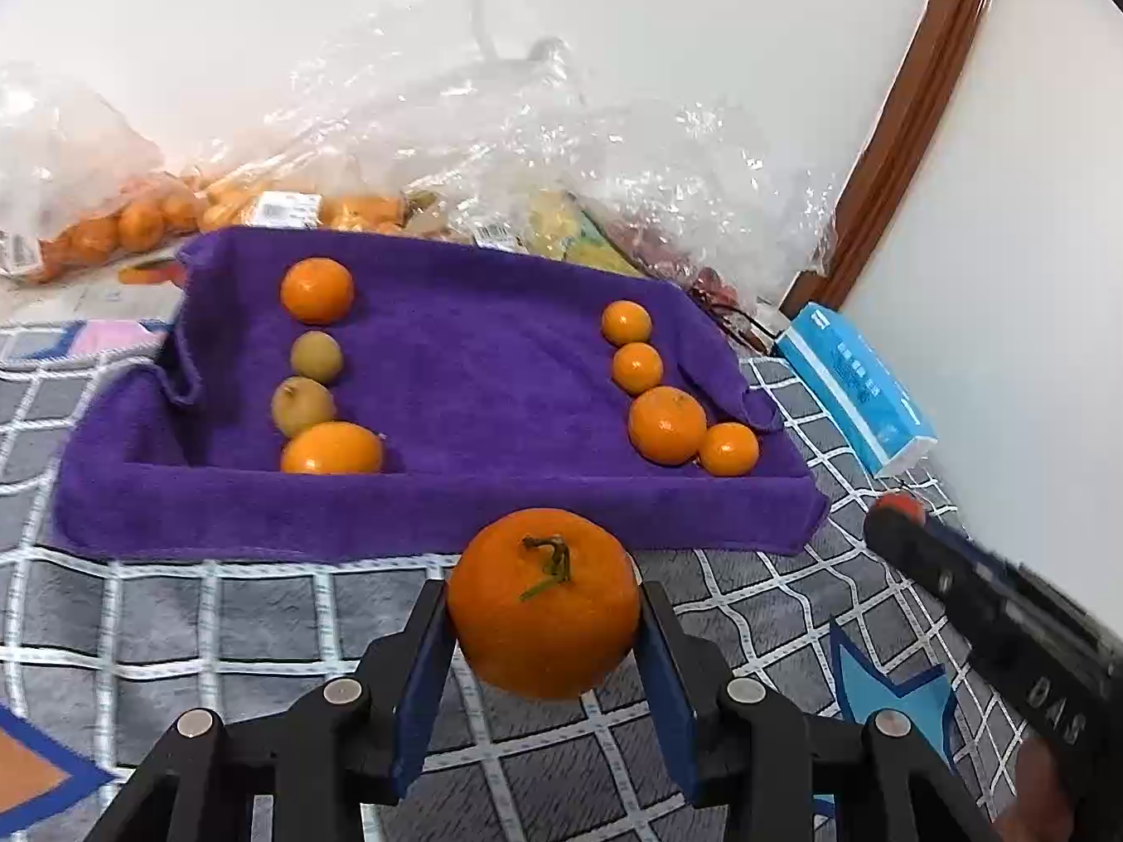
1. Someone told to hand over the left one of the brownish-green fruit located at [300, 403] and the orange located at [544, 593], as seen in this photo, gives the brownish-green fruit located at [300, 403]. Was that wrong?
No
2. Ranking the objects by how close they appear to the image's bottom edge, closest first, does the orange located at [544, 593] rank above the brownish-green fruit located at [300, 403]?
Yes
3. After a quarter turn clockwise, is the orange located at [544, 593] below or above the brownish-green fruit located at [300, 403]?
Below
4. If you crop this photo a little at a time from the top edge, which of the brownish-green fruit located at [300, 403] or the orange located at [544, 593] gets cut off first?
The brownish-green fruit
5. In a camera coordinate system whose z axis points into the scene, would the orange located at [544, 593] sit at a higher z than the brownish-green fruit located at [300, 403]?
No
